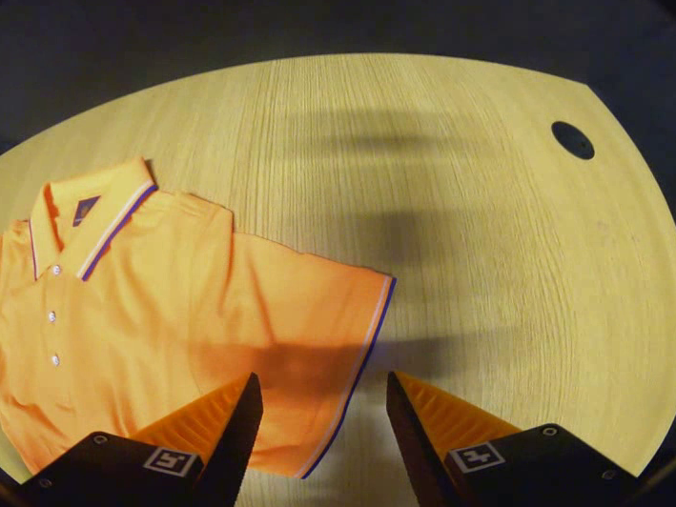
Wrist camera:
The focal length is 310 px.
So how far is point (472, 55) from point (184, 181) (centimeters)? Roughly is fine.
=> 36
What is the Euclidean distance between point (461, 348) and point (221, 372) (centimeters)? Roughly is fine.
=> 14
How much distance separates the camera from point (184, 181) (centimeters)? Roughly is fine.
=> 22
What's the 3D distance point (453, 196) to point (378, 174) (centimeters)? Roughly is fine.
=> 6
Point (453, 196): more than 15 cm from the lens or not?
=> Yes.
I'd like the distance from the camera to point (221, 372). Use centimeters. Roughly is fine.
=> 16
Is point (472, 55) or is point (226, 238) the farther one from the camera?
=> point (472, 55)
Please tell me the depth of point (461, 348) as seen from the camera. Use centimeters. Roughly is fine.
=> 16
